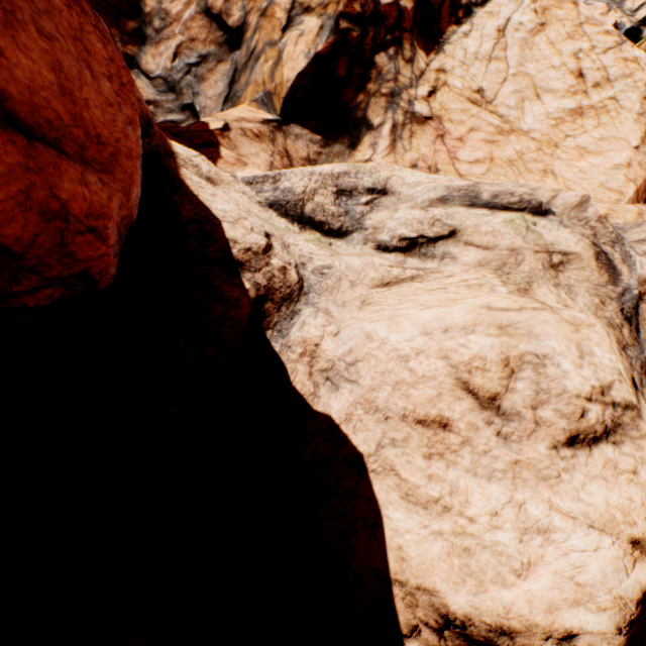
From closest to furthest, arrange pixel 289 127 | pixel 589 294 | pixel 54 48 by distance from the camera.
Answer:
pixel 54 48
pixel 589 294
pixel 289 127

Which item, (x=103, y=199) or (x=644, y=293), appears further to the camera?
(x=644, y=293)

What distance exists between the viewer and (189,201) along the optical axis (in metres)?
4.38

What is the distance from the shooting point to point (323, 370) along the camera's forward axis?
3914mm

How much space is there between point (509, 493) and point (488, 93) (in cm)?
1543

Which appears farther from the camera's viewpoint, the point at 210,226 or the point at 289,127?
the point at 289,127

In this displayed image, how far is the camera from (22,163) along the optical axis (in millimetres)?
2066

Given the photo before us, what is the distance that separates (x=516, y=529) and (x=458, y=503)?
1.36ft

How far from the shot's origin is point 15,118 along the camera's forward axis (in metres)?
2.21

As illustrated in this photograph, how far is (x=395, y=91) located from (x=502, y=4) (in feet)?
25.2

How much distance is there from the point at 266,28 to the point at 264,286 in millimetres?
12638

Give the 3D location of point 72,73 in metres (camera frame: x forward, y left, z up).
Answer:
(2.66, 2.07, 2.06)

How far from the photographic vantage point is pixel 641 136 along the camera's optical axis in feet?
41.1

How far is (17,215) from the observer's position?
209cm

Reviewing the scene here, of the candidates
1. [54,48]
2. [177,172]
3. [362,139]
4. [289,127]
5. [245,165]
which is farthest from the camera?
[362,139]

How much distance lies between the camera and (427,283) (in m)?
4.16

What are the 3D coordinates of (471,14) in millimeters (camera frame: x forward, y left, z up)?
(13695, -6313, 13075)

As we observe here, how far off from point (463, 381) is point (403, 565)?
1650 mm

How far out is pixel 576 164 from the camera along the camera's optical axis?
1144cm

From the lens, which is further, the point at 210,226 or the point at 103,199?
the point at 210,226

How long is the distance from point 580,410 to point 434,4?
17163 millimetres

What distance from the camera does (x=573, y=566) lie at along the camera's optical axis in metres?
2.22

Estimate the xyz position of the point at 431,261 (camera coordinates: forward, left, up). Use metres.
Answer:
(4.54, -1.52, 0.86)
